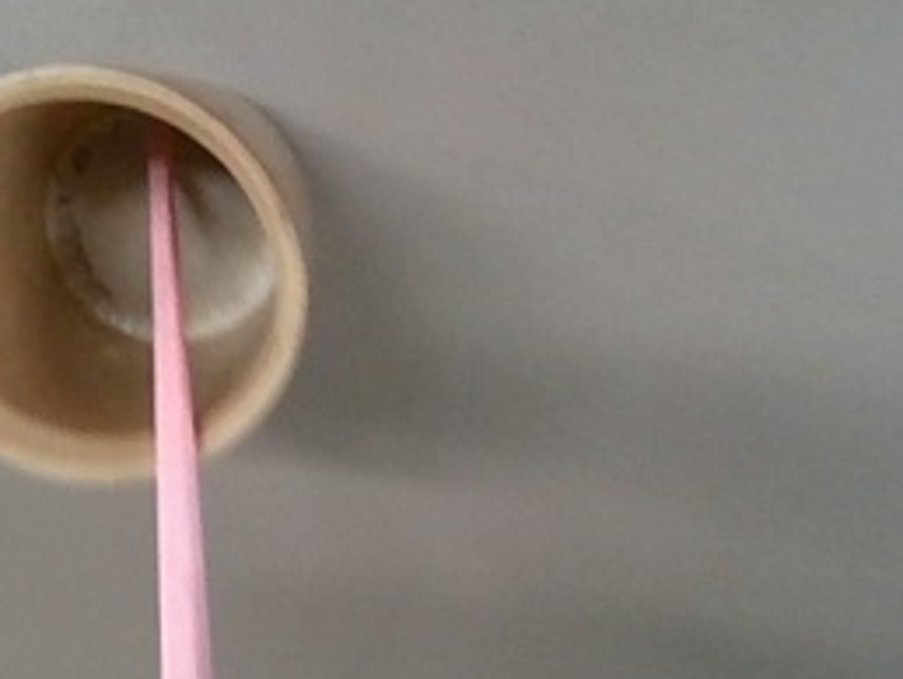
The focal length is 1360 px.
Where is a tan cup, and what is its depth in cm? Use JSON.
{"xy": [12, 243], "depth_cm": 32.2}
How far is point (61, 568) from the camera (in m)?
0.39
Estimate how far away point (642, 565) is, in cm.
39.7
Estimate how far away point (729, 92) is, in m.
0.37
